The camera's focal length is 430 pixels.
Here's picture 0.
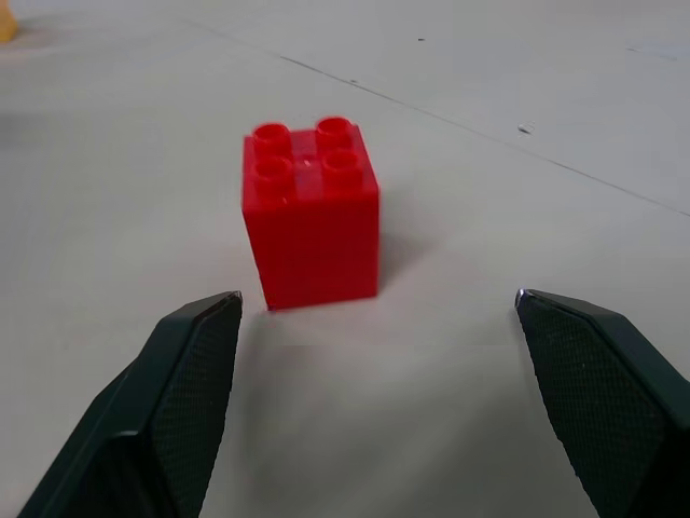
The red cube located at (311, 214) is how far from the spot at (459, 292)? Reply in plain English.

About 4.7 centimeters, straight-line.

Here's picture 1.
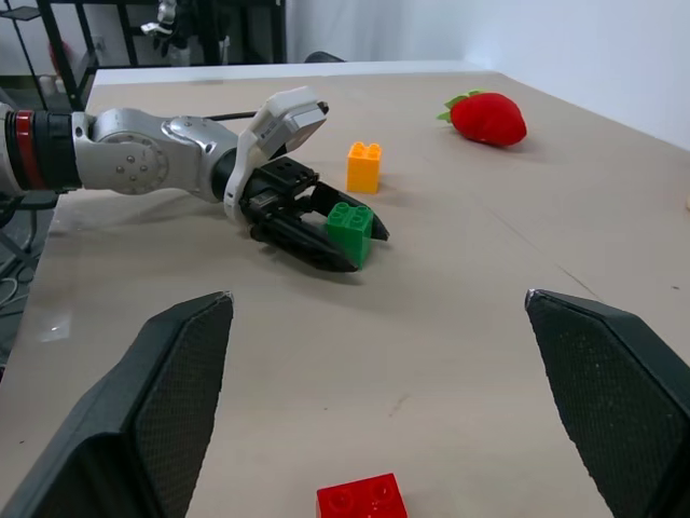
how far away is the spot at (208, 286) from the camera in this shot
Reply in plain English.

About 29.7 centimeters.

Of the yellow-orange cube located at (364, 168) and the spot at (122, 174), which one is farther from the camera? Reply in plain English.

My answer is the yellow-orange cube located at (364, 168).

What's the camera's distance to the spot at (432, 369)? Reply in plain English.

24.9 centimeters from the camera.

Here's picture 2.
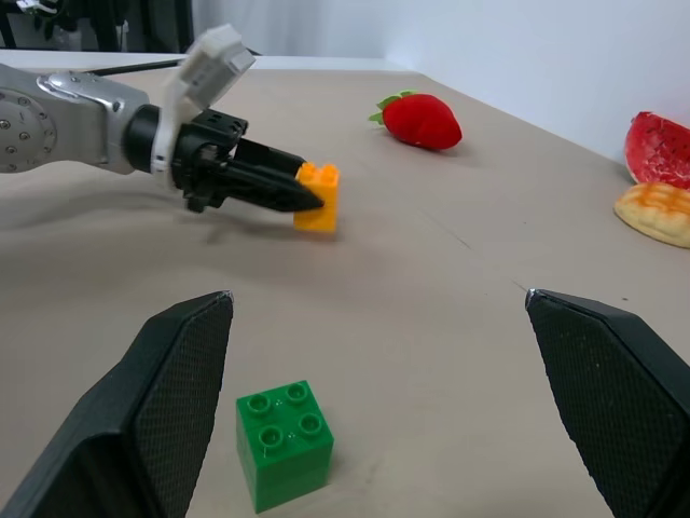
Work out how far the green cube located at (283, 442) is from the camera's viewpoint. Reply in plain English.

That's 15.3 centimeters.

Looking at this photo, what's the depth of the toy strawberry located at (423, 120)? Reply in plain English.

I'd say 49.5 centimeters.

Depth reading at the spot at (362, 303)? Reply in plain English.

Maybe 27.7 centimeters.

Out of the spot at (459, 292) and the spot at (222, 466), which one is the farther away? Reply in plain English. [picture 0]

The spot at (459, 292) is deeper.

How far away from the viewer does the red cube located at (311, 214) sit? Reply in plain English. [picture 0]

Looks like 9.2 centimeters.

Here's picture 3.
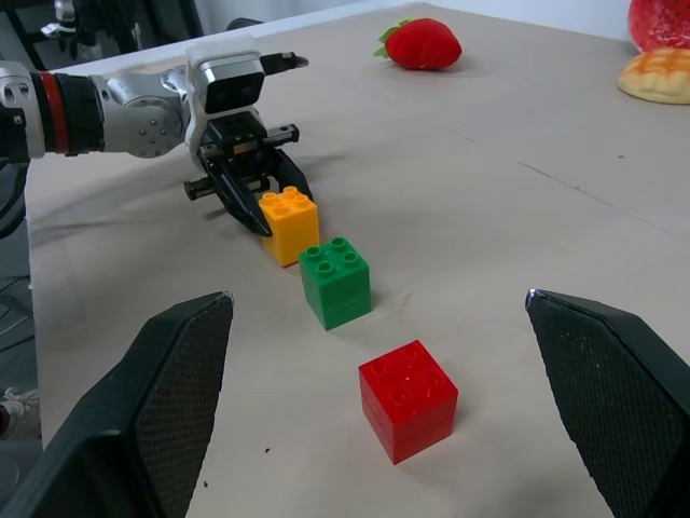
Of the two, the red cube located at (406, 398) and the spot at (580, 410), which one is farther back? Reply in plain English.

the red cube located at (406, 398)

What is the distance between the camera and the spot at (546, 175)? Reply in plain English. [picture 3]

Approximately 34.6 centimeters.

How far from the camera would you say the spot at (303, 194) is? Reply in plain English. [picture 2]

Depth: 30.1 centimeters.

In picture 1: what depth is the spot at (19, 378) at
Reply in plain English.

23.3 centimeters, roughly.

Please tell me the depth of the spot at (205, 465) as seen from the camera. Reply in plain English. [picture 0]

Somewhere near 7.3 centimeters.

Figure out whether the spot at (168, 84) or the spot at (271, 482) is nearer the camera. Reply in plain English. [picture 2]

The spot at (271, 482), I think.

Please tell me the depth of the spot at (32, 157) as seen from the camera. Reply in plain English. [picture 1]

Estimated at 30.0 centimeters.

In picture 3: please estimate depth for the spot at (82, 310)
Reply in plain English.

Its depth is about 27.5 centimeters.

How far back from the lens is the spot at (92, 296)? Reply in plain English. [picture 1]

It's roughly 28.5 centimeters from the lens.

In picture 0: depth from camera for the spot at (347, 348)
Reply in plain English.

Close to 10.4 centimeters.

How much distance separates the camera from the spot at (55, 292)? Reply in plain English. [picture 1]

28.7 centimeters, roughly.

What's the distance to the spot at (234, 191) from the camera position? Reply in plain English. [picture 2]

Maybe 29.8 centimeters.

